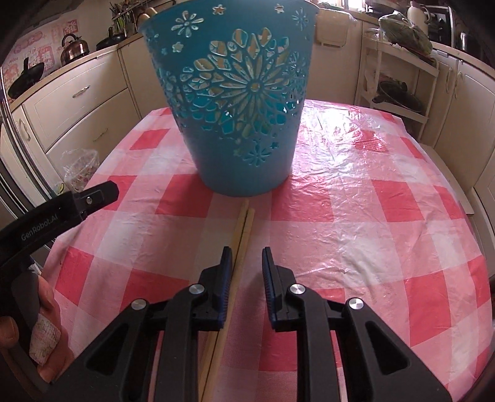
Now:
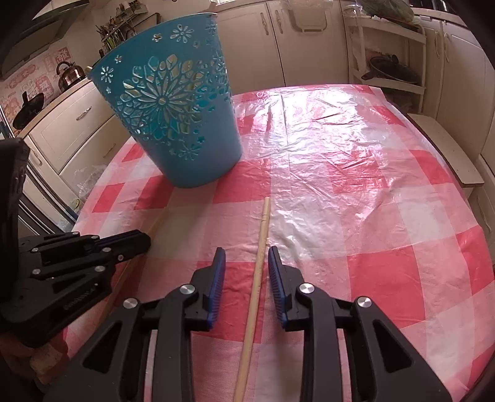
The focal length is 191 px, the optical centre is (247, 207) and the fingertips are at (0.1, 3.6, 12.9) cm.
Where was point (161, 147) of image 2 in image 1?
[223, 143]
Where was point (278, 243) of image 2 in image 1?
[350, 268]
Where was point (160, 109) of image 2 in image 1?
[248, 96]
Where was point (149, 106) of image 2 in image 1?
[236, 87]
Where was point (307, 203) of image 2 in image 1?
[368, 229]
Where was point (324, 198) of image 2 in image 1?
[380, 225]
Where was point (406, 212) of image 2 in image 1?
[437, 242]
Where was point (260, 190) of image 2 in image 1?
[322, 211]
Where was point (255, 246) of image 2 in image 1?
[330, 272]
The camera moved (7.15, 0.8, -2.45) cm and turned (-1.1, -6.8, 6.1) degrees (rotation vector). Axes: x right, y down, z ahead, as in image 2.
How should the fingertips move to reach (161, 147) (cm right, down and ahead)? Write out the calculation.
Same point in image 1: (223, 143)
Lens distortion: too large to triangulate
Estimated depth: about 15.2 cm
Right of the camera: about -7.7 cm
Down from the camera: about -5.3 cm
Offset = (right, down, depth) - fingertips = (-7.7, -5.3, 15.2) - (0.1, 3.6, 12.9) = (-7.8, -8.9, 2.3) cm
Between the fingers? no
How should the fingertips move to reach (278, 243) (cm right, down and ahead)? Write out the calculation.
Same point in image 1: (350, 268)
Lens distortion: too large to triangulate
Estimated depth: about 13.5 cm
Right of the camera = (x - centre x) * depth / focal length = (278 - 247) * 13.5 / 191 = 2.2 cm
Down from the camera = (y - centre y) * depth / focal length = (243 - 207) * 13.5 / 191 = 2.5 cm
Offset = (right, down, depth) - fingertips = (2.2, 2.5, 13.5) - (0.1, 3.6, 12.9) = (2.1, -1.1, 0.6) cm
Between the fingers? maybe
